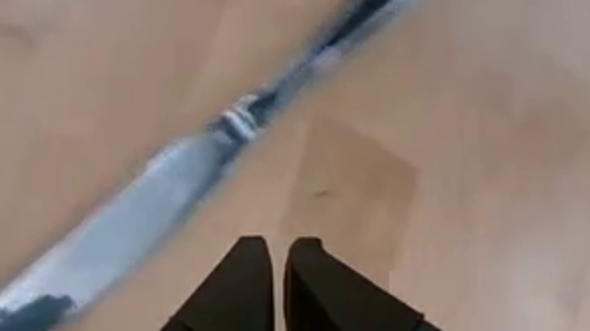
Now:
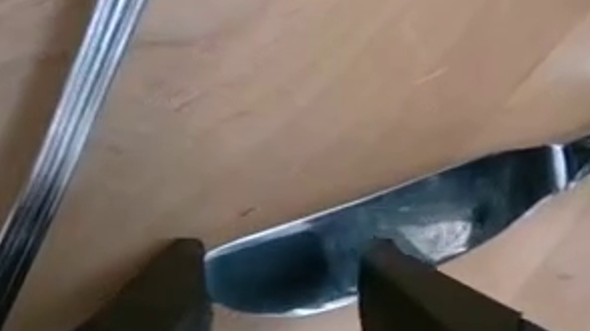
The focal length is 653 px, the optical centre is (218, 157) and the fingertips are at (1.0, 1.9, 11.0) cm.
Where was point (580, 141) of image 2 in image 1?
[262, 90]
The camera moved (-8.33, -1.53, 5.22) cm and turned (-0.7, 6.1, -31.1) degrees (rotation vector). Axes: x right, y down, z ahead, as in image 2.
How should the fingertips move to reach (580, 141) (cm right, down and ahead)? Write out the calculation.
In image 1: (262, 90)
Lens distortion: small
Without the rotation = (262, 90) rotated by (0.7, -6.1, 31.1) degrees = (226, 97)
Disparity in x = 226 - 580 = -354 px
Pixels from centre = 226 - 218 = 8 px
Depth = (focal length · move right - pixels from centre · move ahead) / disparity = (653 · (-8.33) - 8 · 5.22) / (-354) = (-5439.49 - 41.76) / (-354) = -5481.25 / (-354) = 15.5 cm
Right of the camera = (x - centre x) · depth / focal length = (580 - 218) · 15.5 / 653 = 8.6 cm
Down from the camera = (y - centre y) · depth / focal length = (141 - 157) · 15.5 / 653 = -0.4 cm
From the fingertips = (right, down, depth) - fingertips = (8.6, -0.4, 15.5) - (1.0, 1.9, 11.0) = (7.6, -2.3, 4.5) cm
Between the fingers? no
